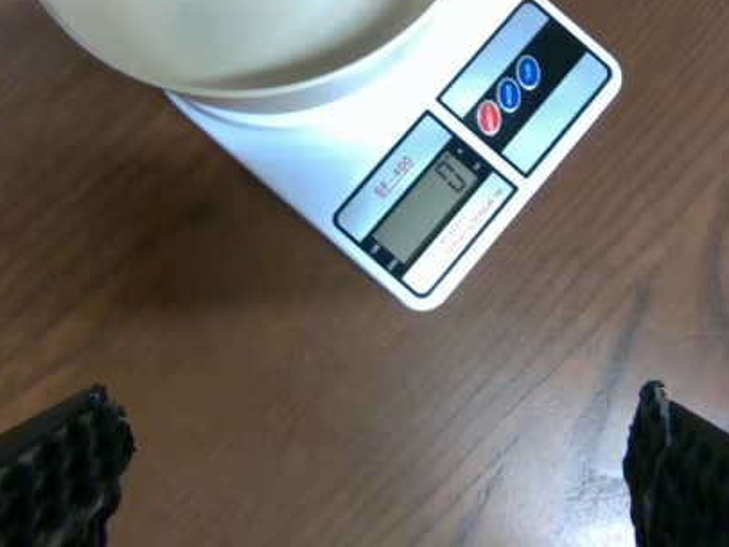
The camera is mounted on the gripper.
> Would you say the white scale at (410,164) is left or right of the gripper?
right
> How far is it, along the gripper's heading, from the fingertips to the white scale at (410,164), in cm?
17.7
